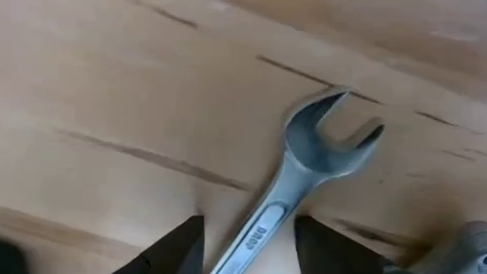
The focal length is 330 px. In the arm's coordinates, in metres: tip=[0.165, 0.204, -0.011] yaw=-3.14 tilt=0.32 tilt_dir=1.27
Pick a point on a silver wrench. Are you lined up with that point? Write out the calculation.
Silver wrench: pixel (285, 200)
Spot straight below the gripper: (251, 225)
Gap right in the picture ~ 0.008 m
Gap up in the picture ~ 0.020 m
Picture right, in the arm's axes = (cos(yaw), sin(yaw)) = (cos(-3.14), sin(-3.14)) = (-1.000, -0.002)
Picture up, in the arm's axes = (-sin(yaw), cos(yaw)) = (0.002, -1.000)
Move = gap right * picture right + gap up * picture up = 0.008 * (-1.000, -0.002) + 0.020 * (0.002, -1.000) = (-0.008, -0.020) m
Target = tip + move = (0.165, 0.204) + (-0.008, -0.020) = (0.157, 0.184) m
Distance to move = sqrt((-0.008)**2 + (-0.020)**2) = 0.022 m
Lined up (within 0.02 m)? 0.022 >= 0.02, so no
